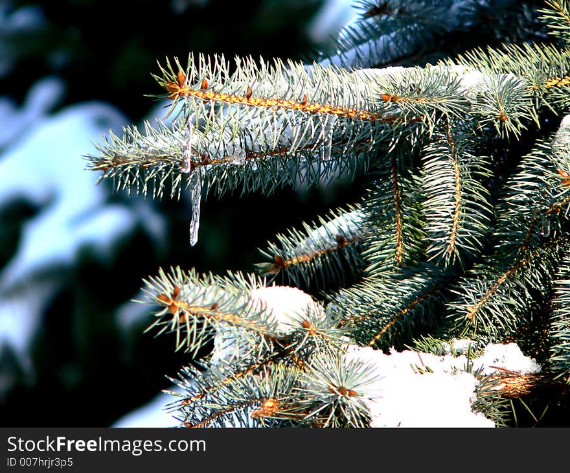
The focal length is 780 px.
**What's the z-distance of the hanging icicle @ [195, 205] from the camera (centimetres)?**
The hanging icicle @ [195, 205] appears at a camera distance of 50.7 centimetres.

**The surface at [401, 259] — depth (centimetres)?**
The surface at [401, 259] appears at a camera distance of 54.7 centimetres.

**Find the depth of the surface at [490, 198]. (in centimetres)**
The surface at [490, 198] appears at a camera distance of 52.6 centimetres.

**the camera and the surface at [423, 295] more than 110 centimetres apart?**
No.

